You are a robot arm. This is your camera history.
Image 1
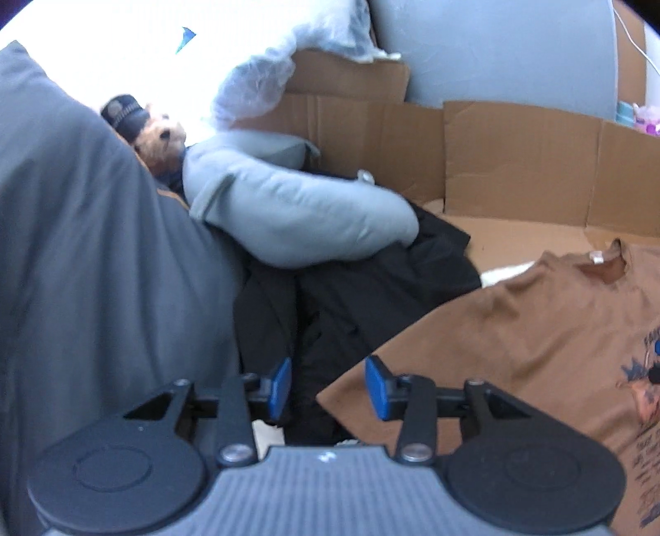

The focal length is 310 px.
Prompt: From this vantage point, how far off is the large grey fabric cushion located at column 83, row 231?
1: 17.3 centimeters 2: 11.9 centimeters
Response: 1

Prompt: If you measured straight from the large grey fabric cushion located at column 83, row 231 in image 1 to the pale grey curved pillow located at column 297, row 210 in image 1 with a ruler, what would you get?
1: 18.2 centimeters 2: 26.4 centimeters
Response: 1

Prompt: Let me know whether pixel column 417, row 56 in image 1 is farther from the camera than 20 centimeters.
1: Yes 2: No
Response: 1

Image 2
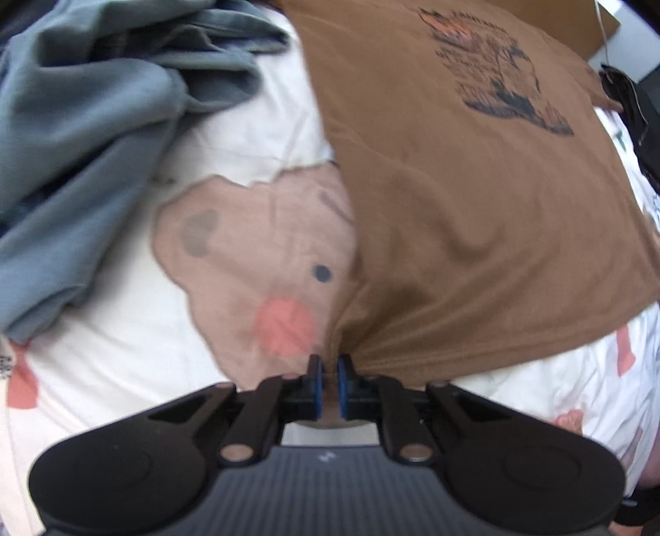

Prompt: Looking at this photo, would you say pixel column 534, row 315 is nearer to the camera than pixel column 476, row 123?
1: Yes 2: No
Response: 1

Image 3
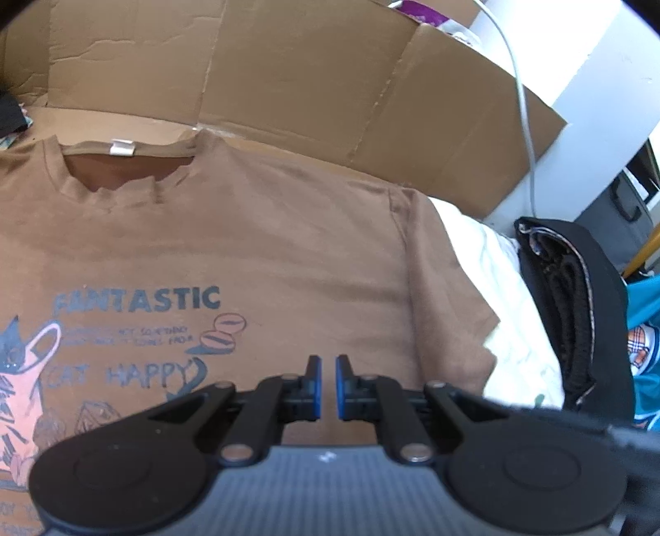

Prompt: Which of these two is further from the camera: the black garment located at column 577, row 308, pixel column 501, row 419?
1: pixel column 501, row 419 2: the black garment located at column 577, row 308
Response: 2

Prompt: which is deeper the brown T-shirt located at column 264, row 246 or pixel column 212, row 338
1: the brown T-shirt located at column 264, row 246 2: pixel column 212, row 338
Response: 1

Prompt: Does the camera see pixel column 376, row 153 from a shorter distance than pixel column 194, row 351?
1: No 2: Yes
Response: 1

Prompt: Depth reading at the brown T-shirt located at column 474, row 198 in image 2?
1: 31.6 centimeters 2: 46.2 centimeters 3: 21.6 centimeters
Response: 3

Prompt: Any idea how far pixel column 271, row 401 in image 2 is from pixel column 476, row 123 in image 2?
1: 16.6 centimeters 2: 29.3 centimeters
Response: 2

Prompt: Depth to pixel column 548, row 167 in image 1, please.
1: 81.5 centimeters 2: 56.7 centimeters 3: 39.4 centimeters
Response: 3

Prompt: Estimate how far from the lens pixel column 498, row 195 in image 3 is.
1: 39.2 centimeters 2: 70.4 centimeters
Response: 1

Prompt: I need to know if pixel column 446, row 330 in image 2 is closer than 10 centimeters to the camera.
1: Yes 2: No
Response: 2

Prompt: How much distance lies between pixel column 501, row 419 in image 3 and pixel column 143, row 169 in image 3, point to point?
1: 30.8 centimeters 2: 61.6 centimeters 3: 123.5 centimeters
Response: 1

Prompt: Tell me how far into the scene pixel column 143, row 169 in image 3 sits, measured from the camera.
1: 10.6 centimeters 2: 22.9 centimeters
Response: 2

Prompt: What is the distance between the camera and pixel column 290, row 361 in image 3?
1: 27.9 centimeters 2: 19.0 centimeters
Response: 2

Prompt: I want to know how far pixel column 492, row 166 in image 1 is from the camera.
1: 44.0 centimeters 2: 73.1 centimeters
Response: 1

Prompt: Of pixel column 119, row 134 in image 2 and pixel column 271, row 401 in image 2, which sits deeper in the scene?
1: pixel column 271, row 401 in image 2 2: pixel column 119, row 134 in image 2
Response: 2

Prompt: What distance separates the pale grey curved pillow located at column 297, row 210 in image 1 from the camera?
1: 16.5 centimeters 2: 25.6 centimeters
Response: 2

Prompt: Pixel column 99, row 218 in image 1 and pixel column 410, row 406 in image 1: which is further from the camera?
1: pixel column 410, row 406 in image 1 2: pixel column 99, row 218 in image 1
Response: 2

